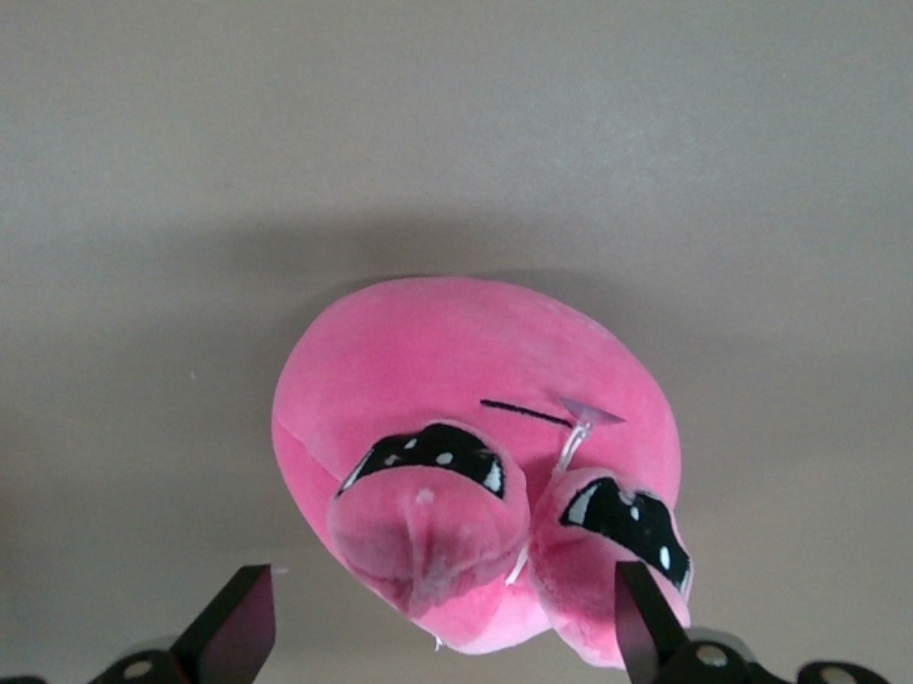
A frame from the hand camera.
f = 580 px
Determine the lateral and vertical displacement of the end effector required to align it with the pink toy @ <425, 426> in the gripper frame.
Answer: left: 1.0 cm / up: 3.1 cm
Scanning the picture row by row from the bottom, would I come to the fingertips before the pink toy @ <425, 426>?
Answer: yes
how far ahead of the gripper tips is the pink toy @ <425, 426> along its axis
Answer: 5.1 cm
